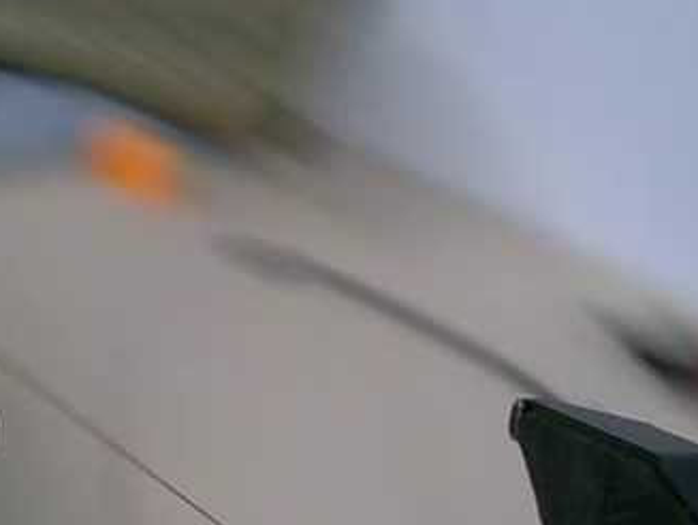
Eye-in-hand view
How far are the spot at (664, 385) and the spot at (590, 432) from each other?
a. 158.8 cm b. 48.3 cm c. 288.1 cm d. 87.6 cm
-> b. 48.3 cm
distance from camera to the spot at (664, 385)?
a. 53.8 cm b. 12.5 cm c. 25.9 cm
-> a. 53.8 cm
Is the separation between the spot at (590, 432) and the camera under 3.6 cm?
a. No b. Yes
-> a. No
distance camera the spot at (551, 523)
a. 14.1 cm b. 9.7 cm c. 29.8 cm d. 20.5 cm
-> b. 9.7 cm
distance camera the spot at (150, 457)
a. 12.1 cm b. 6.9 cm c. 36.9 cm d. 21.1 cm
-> c. 36.9 cm
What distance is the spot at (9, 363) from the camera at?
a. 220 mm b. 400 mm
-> b. 400 mm
